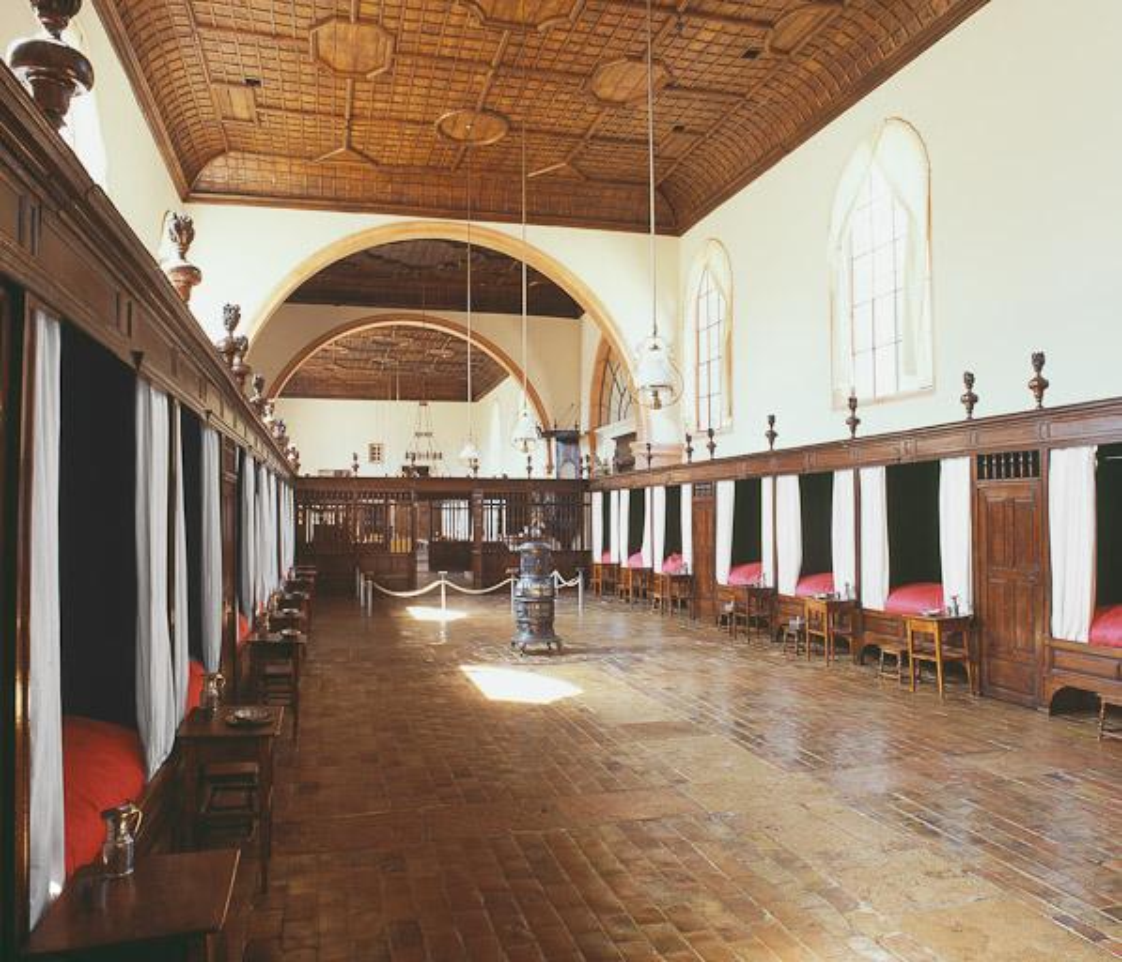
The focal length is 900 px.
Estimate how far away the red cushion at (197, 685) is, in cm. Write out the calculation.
Edge pixels: (197, 660), (195, 708)
Actual size ≈ 27.6 cm
Size in the image = √((197 - 195)² + (708 - 660)²) = 48 px
Depth = focal length × actual size / size in the image = 900 × 27.6 / 48 = 517.5 cm
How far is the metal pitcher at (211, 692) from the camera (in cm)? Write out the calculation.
Edge pixels: (216, 671), (211, 712)
Actual size ≈ 19.8 cm
Size in the image = √((216 - 211)² + (712 - 671)²) = 41 px
Depth = focal length × actual size / size in the image = 900 × 19.8 / 41 = 434.6 cm
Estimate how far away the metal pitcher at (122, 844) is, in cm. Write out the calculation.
Edge pixels: (123, 803), (120, 876)
Actual size ≈ 19.7 cm
Size in the image = √((123 - 120)² + (876 - 803)²) = 73 px
Depth = focal length × actual size / size in the image = 900 × 19.7 / 73 = 242.9 cm
